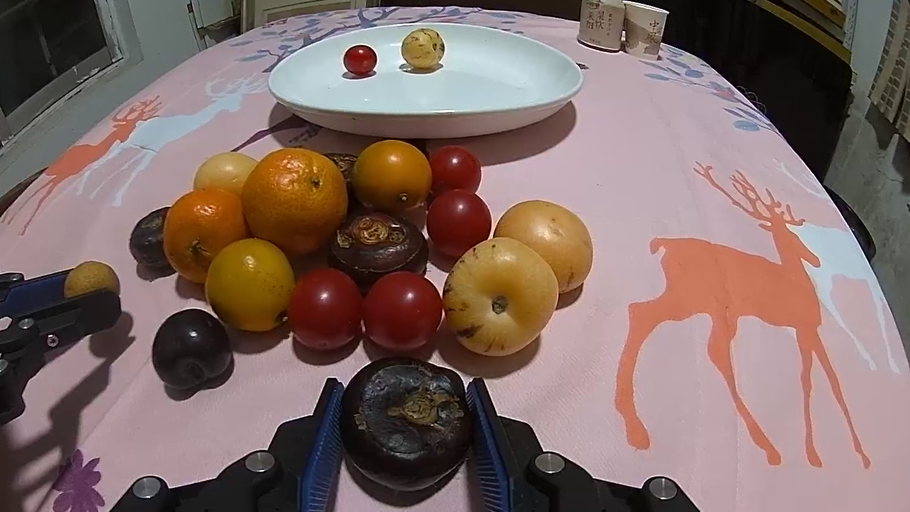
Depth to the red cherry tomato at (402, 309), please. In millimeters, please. It's about 129 millimeters away.
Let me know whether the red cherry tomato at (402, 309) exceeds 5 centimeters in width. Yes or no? no
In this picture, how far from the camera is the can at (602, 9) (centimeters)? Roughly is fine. Approximately 38 centimeters.
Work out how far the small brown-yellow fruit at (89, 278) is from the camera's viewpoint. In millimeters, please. Roughly 132 millimeters from the viewpoint.
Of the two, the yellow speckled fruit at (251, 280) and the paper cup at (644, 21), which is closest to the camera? The nearer one is the yellow speckled fruit.
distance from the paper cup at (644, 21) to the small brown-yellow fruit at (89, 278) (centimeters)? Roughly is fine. About 65 centimeters.
